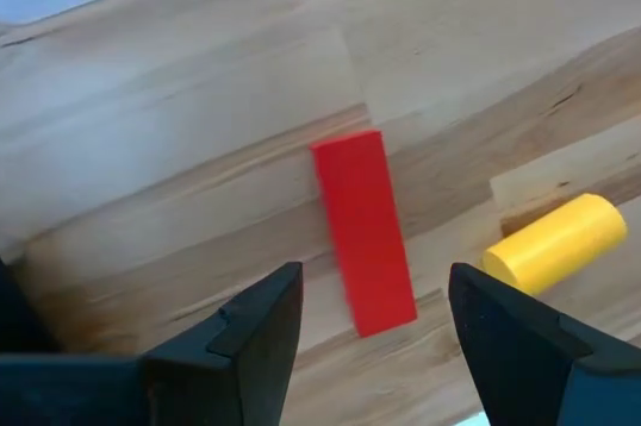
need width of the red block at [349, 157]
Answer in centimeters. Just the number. 3.0
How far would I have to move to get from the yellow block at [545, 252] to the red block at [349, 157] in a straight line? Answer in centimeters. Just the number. 10.0
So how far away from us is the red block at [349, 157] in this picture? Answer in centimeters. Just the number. 16.6
